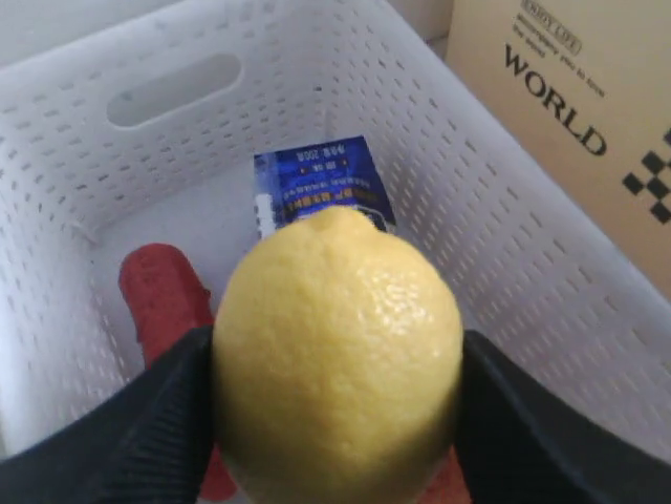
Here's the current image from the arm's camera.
(1) Sighting down the gripper, is the basket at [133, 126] within 5 centimetres of that line? (Y/N)
Solution: N
(2) What's the approach distance from the fingertips to the basket, in cm? Spell it out.
Solution: ten centimetres
(3) How far are the pincers' tips from the yellow lemon, in cm? Spell it out.
Solution: three centimetres
